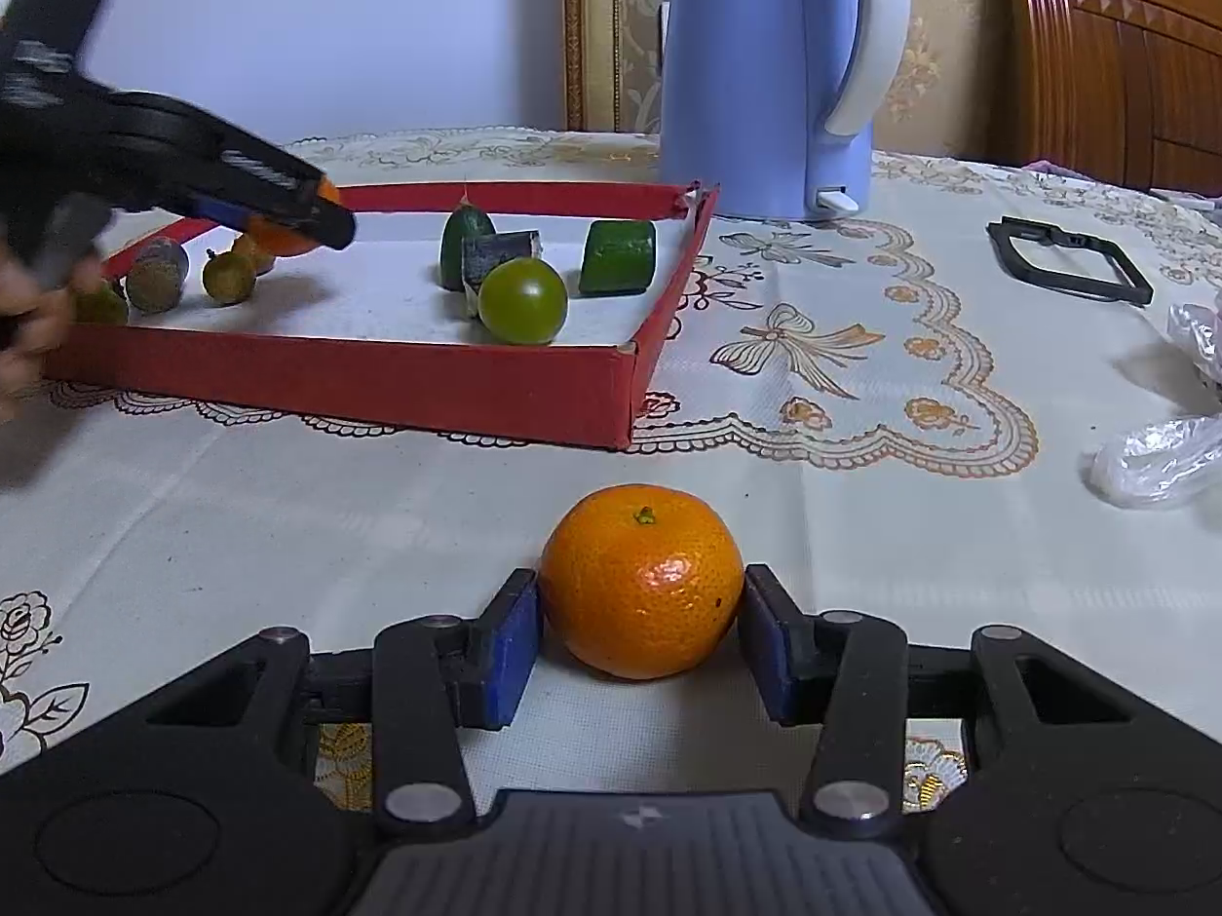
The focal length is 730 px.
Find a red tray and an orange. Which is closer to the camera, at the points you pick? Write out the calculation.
Red tray: at (579, 395), depth ≈ 21.8 cm
Orange: at (638, 571), depth ≈ 12.5 cm
Comparison: 12.5 < 21.8
Closer to the camera: orange
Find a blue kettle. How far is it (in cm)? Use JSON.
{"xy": [790, 4], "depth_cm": 37.8}
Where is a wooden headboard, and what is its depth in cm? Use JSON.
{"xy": [1142, 74], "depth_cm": 84.6}
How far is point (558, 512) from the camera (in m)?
0.20
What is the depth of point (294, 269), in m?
0.37
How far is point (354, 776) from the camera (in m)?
0.12
